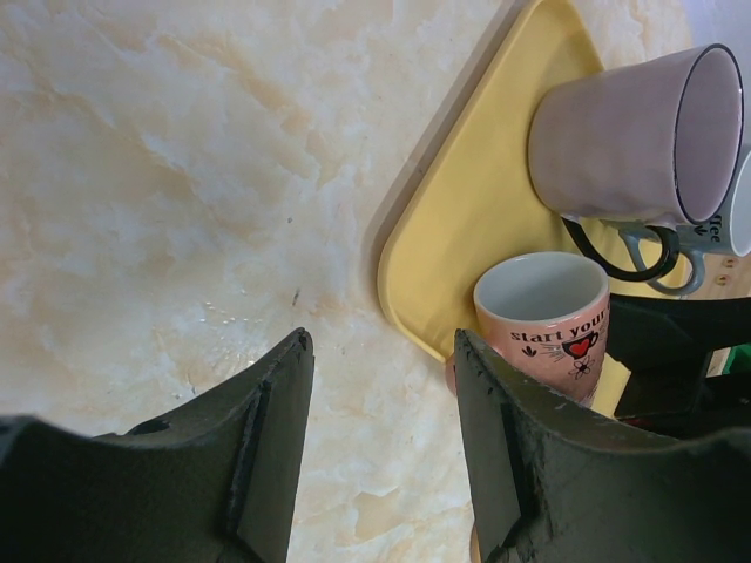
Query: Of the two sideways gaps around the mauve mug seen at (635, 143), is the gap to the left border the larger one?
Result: yes
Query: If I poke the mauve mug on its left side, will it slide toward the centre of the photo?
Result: no
